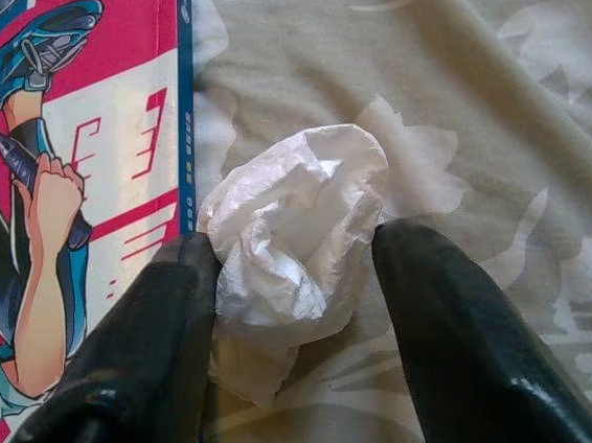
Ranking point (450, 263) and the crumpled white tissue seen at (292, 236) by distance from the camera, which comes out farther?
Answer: The crumpled white tissue seen at (292, 236) sits farther back.
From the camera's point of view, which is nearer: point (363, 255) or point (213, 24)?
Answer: Point (363, 255).
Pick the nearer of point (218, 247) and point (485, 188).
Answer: Point (218, 247), I think.
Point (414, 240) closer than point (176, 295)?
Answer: Nope
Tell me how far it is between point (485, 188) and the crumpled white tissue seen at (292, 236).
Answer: It comes to 6.6cm.
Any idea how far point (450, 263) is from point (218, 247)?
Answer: 5.6cm or so.
